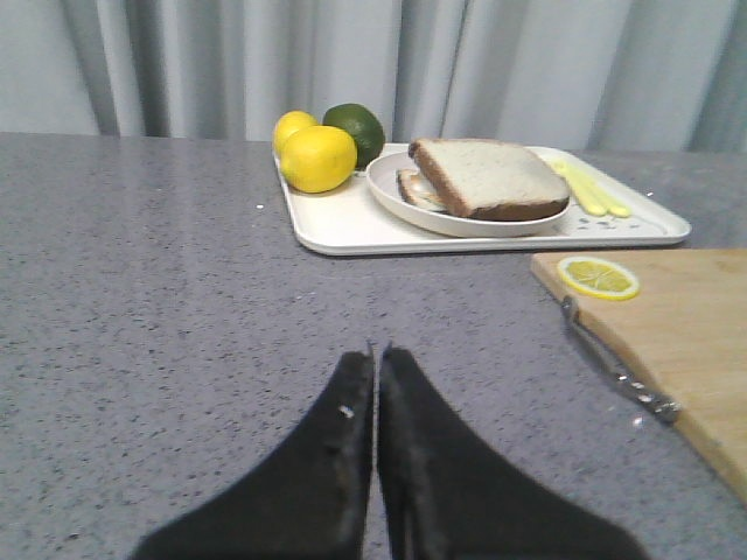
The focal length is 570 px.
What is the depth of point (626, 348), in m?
0.356
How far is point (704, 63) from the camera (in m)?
0.817
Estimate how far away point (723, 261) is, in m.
0.478
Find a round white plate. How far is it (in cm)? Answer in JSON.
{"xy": [382, 169], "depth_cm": 59.0}
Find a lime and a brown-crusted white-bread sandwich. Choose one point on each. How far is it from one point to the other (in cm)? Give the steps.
Lime: at (351, 117), depth: about 60.6 cm
Brown-crusted white-bread sandwich: at (486, 180), depth: about 50.5 cm
Gap in the image plane: about 14.6 cm
Depth gap = 60.6 - 50.5 = 10.1 cm
Total distance = sqrt(gap in the image plane^2 + depth gap^2) = sqrt(14.6^2 + 10.1^2) = 17.8 cm
